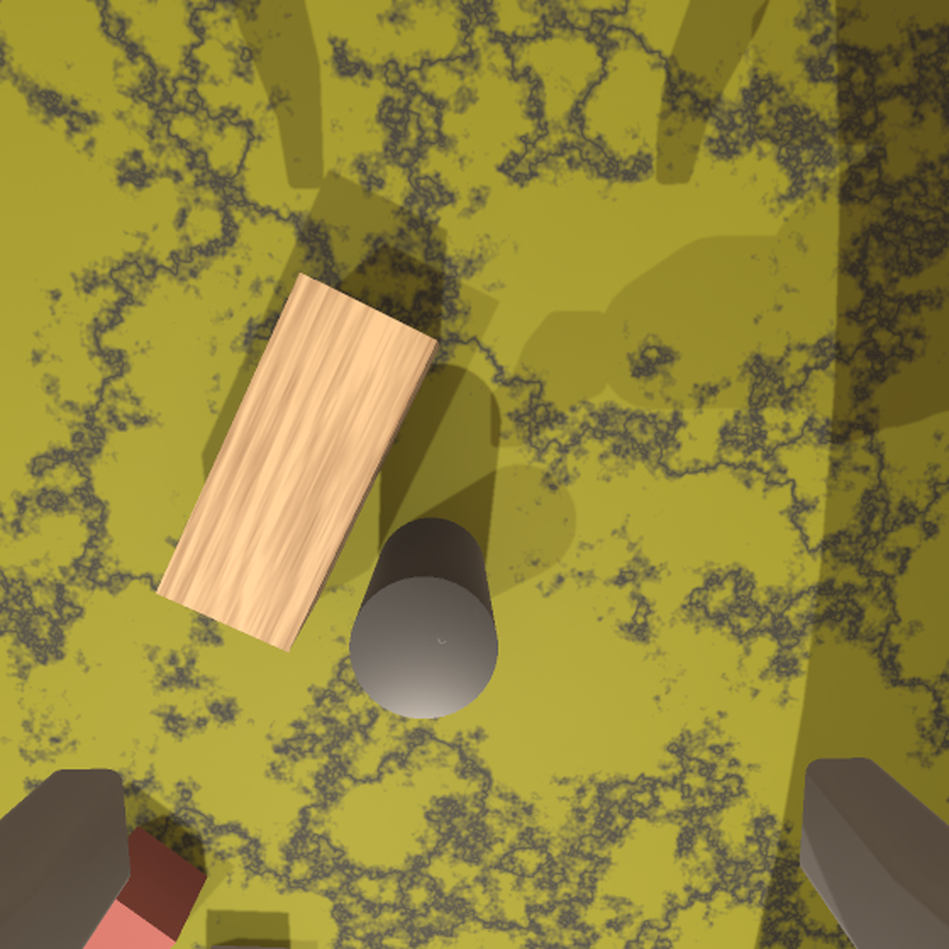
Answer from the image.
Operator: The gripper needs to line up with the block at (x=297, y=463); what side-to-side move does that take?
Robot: Probably 48 mm left.
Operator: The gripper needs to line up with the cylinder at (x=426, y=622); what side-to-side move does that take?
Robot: Probably 10 mm left.
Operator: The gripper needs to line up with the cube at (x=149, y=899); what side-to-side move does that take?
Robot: Probably 109 mm left.
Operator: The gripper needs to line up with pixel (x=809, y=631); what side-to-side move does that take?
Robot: Probably 129 mm right.
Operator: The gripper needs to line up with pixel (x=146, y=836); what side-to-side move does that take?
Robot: Probably 119 mm left.
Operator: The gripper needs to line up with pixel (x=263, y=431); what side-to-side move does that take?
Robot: Probably 57 mm left.
